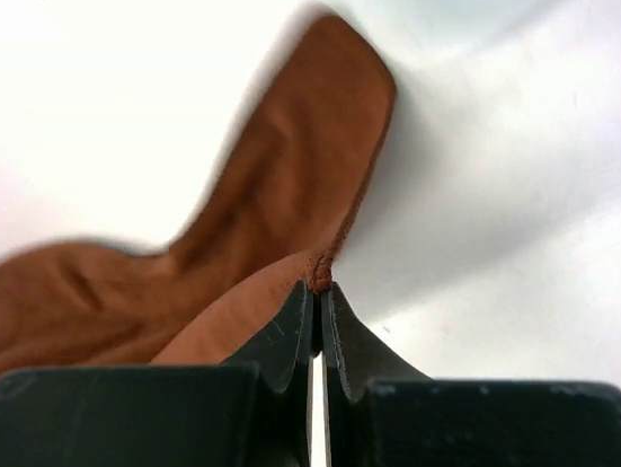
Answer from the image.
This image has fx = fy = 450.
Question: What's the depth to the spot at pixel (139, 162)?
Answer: Roughly 40.9 cm.

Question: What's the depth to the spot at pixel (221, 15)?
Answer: Roughly 34.9 cm.

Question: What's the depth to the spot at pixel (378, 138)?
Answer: Roughly 31.0 cm.

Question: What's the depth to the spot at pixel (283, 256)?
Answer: Roughly 34.5 cm.

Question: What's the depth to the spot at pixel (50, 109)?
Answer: Roughly 44.4 cm.

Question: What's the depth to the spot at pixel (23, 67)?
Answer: Roughly 44.9 cm.

